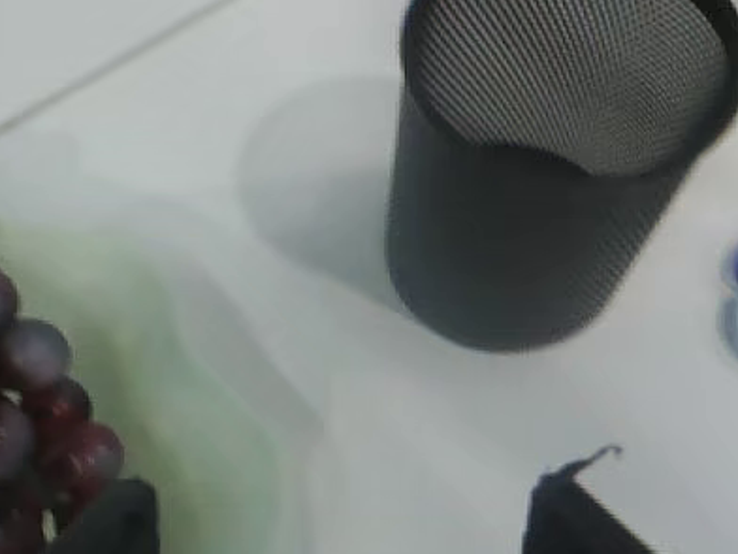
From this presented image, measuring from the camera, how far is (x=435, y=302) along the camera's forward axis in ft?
0.935

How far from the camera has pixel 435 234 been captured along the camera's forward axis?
25.4 centimetres

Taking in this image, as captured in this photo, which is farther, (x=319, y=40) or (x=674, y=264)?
(x=319, y=40)

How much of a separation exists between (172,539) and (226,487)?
25 mm

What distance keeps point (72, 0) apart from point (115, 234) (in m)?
0.110

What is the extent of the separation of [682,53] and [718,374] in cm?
10.7

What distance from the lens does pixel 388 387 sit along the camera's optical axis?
290mm

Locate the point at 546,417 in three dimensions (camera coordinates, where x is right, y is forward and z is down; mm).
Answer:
(55, 287, 43)

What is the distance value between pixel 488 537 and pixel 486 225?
0.314 feet

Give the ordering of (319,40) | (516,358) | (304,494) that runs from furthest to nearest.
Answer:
1. (319,40)
2. (516,358)
3. (304,494)

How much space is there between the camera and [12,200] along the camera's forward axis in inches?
12.53

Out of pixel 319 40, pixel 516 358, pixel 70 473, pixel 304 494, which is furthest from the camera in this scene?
pixel 319 40

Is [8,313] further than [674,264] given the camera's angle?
No

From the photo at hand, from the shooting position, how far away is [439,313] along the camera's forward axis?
0.288 metres

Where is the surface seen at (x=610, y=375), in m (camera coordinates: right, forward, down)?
(0.076, 0.294, 0.031)

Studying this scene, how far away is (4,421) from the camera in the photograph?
0.653 feet

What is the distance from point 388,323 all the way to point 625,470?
0.278 ft

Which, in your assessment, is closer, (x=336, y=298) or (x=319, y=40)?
(x=336, y=298)

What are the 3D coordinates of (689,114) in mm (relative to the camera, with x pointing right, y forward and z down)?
(80, 237, -40)

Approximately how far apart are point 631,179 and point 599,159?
3.86 inches

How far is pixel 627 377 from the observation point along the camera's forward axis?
295mm

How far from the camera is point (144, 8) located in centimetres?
36.2

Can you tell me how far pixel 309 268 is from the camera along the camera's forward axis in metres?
0.309
